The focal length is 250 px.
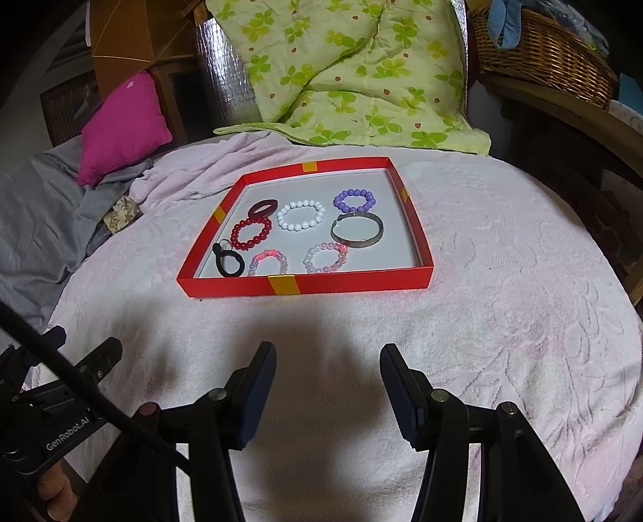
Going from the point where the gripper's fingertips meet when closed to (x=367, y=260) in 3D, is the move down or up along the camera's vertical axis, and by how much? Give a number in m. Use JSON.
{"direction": "up", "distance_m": 0.060}

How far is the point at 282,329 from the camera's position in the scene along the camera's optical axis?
0.220 meters

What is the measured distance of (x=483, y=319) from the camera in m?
0.199

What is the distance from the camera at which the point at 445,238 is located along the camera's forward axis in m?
0.275

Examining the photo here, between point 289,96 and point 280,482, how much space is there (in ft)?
3.033

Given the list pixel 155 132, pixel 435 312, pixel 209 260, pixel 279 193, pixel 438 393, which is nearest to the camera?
pixel 438 393

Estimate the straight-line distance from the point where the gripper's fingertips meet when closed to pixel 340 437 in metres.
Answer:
0.078

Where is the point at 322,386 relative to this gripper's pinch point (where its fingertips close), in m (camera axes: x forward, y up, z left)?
(0.051, -0.044, 0.004)

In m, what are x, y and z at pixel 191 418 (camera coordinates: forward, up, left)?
(0.060, -0.042, 0.042)

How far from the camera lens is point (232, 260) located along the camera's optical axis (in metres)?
0.284

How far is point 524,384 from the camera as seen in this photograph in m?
0.149

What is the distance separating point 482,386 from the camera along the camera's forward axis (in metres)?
0.158

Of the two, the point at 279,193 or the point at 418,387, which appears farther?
the point at 279,193

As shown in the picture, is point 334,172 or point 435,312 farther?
point 334,172

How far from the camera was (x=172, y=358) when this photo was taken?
21.2 cm

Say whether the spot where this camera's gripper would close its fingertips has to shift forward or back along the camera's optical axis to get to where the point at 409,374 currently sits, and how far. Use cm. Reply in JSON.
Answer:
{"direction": "back", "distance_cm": 4.4}

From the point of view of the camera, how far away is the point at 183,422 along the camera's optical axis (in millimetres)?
64

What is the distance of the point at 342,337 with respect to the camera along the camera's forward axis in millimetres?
207

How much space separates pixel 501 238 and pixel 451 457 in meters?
0.321

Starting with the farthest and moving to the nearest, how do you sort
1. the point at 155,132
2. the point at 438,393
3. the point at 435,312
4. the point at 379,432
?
the point at 155,132, the point at 435,312, the point at 379,432, the point at 438,393

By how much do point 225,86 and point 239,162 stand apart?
0.626 m

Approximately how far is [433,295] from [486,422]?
0.569ft

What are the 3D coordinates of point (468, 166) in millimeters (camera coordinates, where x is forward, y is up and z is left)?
(431, 253, -310)

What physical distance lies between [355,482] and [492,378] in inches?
5.33

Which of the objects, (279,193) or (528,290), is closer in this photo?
(528,290)

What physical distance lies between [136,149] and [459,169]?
2.956 ft

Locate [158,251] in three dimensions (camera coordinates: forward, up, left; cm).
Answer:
(34.0, 5.2, 27.7)
